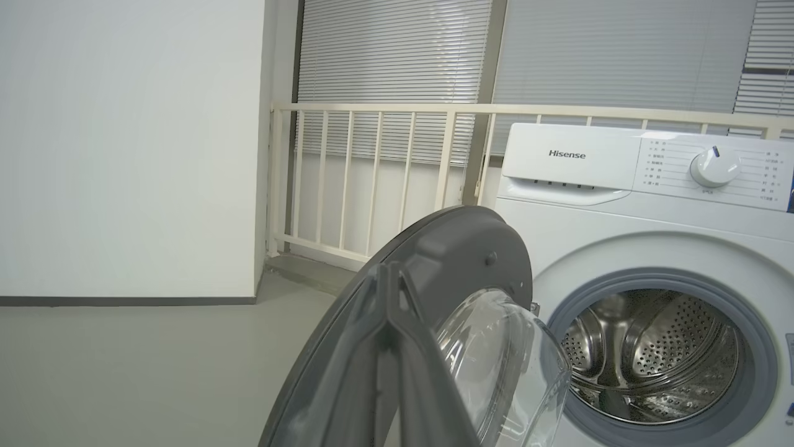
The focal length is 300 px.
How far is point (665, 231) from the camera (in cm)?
39.8
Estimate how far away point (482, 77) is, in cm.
120.2
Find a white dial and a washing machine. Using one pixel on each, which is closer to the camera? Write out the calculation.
White dial: at (715, 166), depth ≈ 37.9 cm
Washing machine: at (643, 210), depth ≈ 41.8 cm
Compare the depths: 37.9 < 41.8
Closer: white dial
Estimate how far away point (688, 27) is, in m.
0.926
